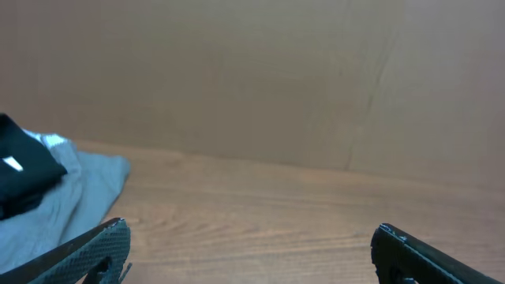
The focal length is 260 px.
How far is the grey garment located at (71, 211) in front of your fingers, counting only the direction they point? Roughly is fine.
About 18 cm.

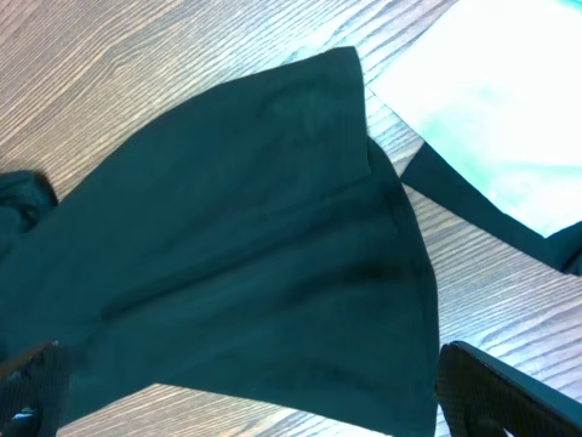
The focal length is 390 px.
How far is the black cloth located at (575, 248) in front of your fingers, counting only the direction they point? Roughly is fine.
About 19 cm.

